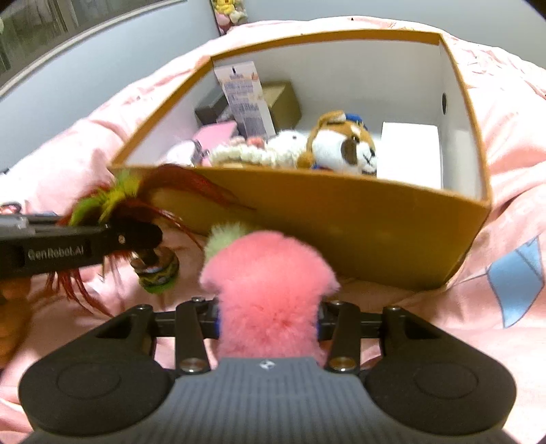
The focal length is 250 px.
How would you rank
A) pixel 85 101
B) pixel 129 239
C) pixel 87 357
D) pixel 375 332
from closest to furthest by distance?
1. pixel 87 357
2. pixel 375 332
3. pixel 129 239
4. pixel 85 101

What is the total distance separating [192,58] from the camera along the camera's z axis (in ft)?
1.822

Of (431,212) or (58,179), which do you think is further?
(58,179)

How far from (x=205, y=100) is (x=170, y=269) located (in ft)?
0.816

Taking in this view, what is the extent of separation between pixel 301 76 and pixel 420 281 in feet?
0.878

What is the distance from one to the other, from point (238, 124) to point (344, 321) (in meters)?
0.285

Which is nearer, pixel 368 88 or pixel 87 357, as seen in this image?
pixel 87 357

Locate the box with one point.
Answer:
[341,219]

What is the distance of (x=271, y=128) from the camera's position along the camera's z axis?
0.290 meters

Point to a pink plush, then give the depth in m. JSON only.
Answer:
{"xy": [270, 294], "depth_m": 0.100}

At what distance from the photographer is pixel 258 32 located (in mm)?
501

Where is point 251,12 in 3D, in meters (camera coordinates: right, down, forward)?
(-0.142, -1.837, 1.579)

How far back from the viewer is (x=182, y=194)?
7.26 inches

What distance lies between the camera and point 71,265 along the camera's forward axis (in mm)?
135

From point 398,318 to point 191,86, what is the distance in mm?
365

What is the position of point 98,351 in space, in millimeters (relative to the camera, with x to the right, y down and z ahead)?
(-47, 33, 53)

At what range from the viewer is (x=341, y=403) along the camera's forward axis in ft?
0.142

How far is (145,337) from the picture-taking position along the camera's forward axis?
68 millimetres

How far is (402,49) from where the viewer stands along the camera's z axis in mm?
181
